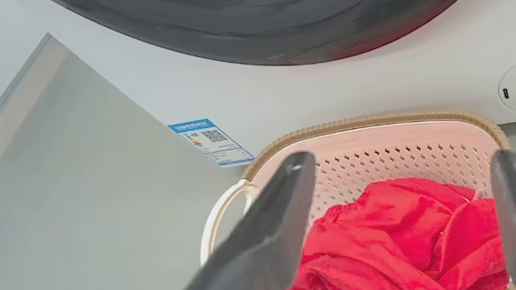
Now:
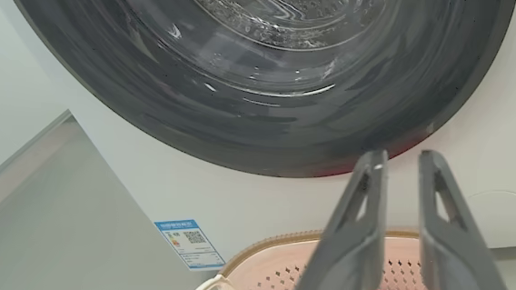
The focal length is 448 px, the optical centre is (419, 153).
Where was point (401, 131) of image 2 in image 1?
out of view
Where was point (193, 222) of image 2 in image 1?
[208, 121]
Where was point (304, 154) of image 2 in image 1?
[309, 35]
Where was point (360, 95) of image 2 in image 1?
out of view
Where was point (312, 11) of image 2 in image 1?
out of view
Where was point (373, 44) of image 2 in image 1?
out of view
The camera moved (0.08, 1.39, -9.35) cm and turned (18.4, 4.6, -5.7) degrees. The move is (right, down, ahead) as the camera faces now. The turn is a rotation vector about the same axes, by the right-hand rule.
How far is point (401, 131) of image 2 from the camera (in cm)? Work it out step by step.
Same point in image 1: out of view, so can't triangulate
Depth by eye ≈ 49.8 cm
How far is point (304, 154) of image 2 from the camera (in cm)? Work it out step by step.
Same point in image 1: (309, 35)
Lens distortion: small
Without the rotation = (309, 35) rotated by (-18.4, -4.6, 5.7) degrees = (280, 169)
Disparity in x = 280 - 304 = -24 px
Pixels from centre = 280 - 419 = -139 px
Depth = (focal length · move right - pixels from centre · move ahead) / disparity = (448 · 0.08 - (-139) · (-9.35)) / (-24) = (35.84 - 1299.65) / (-24) = -1263.81 / (-24) = 52.7 cm
